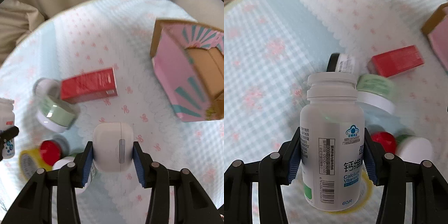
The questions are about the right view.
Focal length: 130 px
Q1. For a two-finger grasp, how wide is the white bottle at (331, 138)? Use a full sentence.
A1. The real width of the white bottle at (331, 138) is roughly 4.8 cm.

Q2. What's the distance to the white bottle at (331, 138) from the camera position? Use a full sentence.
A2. Relative to the camera, the white bottle at (331, 138) sits at a depth of 8.7 cm.

